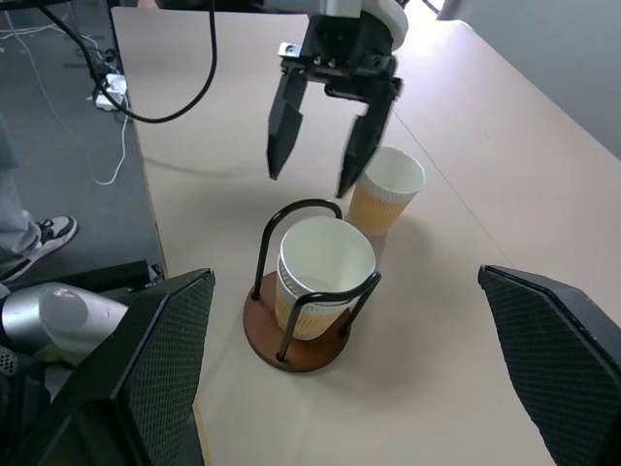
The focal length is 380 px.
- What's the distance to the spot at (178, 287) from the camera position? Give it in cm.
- 8.3 centimeters
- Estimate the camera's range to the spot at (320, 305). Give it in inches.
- 11.2 inches
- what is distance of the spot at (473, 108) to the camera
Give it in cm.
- 68.3 centimeters
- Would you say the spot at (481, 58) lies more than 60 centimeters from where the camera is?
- yes
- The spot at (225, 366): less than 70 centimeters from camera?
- yes
